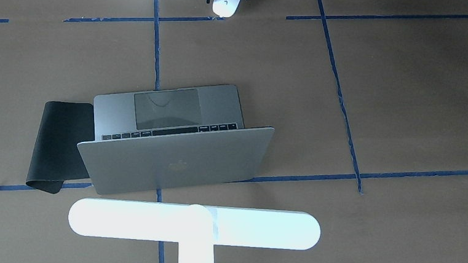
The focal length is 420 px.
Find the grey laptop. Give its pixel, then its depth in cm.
(144, 142), 65.0 cm
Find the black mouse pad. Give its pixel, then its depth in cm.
(56, 158), 83.9 cm
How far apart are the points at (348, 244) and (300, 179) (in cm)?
15.0
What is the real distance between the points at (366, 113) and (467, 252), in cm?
32.5
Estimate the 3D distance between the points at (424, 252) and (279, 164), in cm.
31.3
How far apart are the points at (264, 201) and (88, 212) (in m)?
0.450
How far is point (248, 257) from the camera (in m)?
0.783
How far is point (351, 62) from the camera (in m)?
0.971
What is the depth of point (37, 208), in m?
0.808
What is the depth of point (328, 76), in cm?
95.8
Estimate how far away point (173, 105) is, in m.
0.894
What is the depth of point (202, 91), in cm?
91.6
